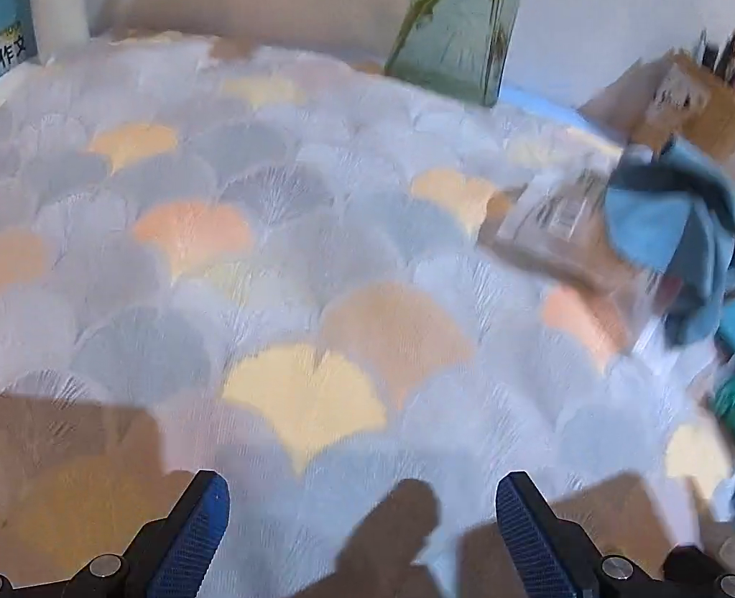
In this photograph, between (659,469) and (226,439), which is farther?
(659,469)

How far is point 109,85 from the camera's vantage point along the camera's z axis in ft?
0.805

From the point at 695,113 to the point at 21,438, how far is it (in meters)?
0.482

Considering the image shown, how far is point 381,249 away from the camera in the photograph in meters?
0.196

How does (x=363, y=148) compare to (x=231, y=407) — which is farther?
(x=363, y=148)

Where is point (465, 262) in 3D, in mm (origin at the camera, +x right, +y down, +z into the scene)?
(45, -17, 202)

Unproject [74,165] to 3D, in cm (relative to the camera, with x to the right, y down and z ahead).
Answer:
(-16.0, -8.0, 19.9)

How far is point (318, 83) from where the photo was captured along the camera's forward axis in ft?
0.927

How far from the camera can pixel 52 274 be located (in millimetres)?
157

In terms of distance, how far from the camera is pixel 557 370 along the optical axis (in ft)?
0.578

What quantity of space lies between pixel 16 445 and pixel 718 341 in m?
0.363

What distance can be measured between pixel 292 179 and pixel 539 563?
7.65 inches

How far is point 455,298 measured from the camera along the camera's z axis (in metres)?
0.188

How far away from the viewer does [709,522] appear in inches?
5.66

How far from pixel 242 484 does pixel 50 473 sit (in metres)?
0.070

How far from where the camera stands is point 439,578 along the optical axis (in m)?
0.119

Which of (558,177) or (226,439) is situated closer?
(226,439)

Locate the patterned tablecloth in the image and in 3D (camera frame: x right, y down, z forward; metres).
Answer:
(235,255), at (-0.055, -0.019, 0.180)
